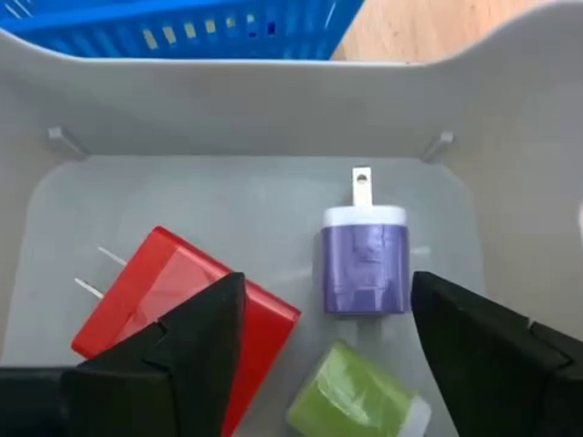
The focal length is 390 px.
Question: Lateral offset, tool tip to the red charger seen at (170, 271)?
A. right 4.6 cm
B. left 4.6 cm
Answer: B

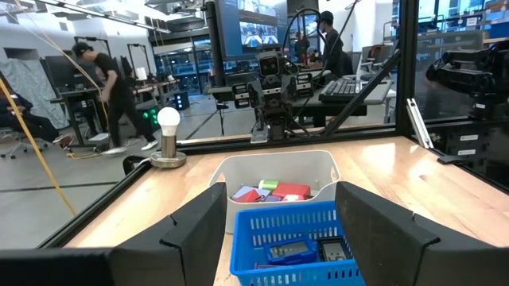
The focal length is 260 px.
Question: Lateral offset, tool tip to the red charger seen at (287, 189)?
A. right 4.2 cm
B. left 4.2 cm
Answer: A

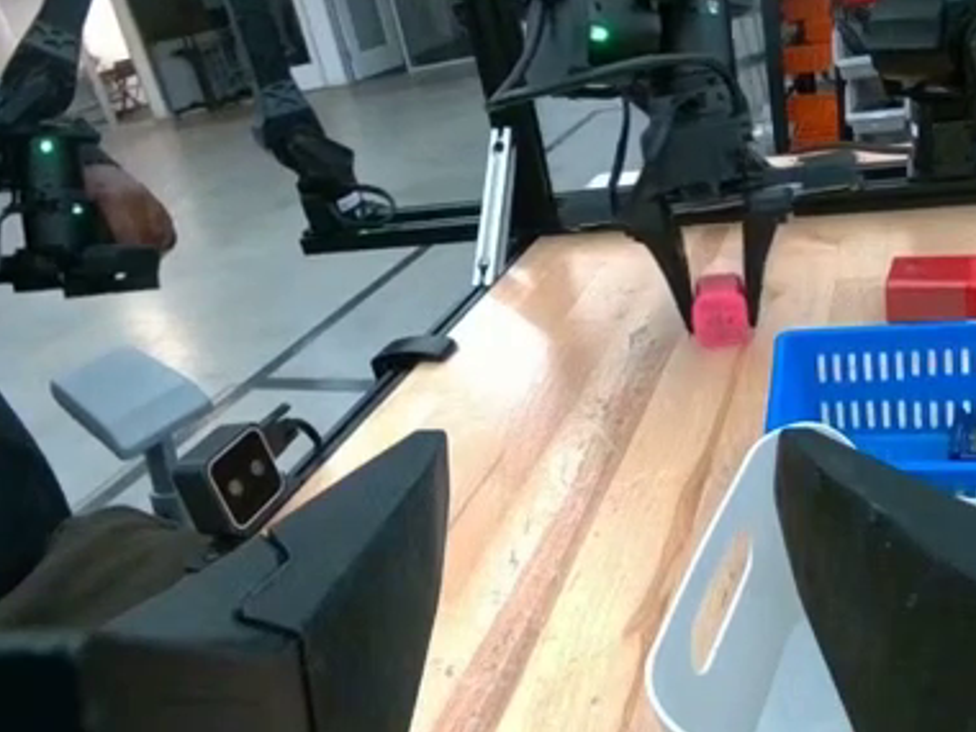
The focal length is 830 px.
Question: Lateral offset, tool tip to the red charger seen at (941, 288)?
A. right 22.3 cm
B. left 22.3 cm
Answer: A

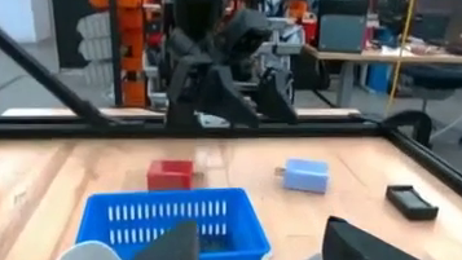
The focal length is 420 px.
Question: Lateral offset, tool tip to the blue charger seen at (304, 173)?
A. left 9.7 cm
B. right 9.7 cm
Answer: B

